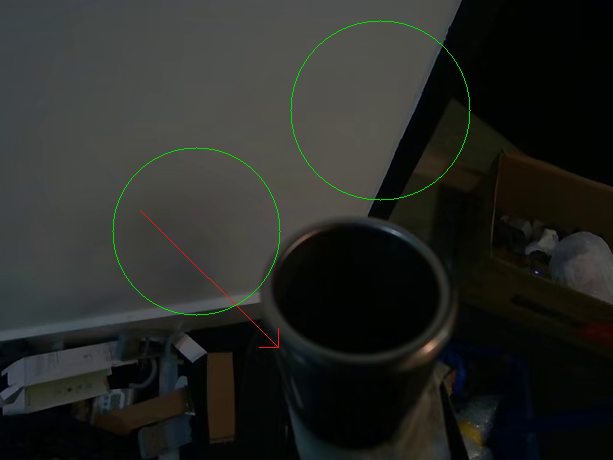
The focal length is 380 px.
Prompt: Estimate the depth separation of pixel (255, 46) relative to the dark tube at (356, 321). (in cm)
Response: 16.4

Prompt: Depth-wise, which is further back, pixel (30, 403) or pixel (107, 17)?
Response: pixel (30, 403)

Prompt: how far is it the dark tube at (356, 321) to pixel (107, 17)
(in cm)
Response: 25.0

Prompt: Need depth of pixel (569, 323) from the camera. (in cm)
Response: 69.8

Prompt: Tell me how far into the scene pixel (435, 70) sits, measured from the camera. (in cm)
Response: 32.2

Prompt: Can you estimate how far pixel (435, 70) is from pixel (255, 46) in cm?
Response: 15.3

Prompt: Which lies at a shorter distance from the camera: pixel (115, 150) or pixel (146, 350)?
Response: pixel (115, 150)

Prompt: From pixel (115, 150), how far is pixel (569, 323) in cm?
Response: 78.1

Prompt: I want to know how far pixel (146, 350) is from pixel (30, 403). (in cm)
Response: 16.3

